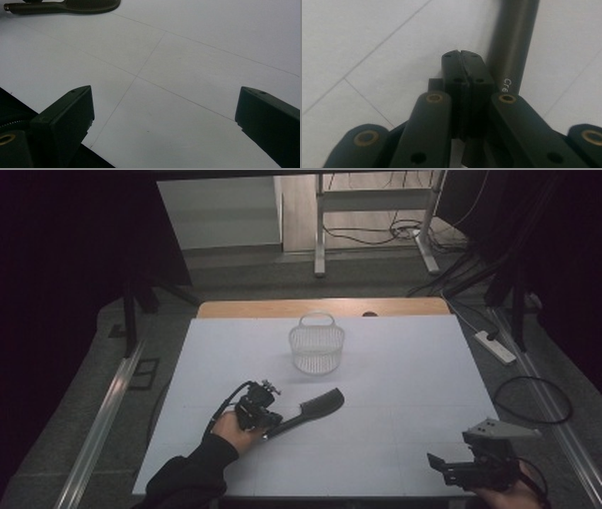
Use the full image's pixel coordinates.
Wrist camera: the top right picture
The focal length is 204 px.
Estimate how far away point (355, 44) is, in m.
0.102
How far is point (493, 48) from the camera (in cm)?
10.7
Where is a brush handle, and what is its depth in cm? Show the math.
Pixel: (516, 46)
Endpoints: (495, 26), (531, 35)
Size in the image = √((531 − 495)² + (35 − 26)²) = 37 px
True size ≈ 1.9 cm
Distance = focal length × true size ÷ size in the image = 204 × 1.9 ÷ 37 = 10.5 cm
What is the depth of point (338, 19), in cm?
10.1
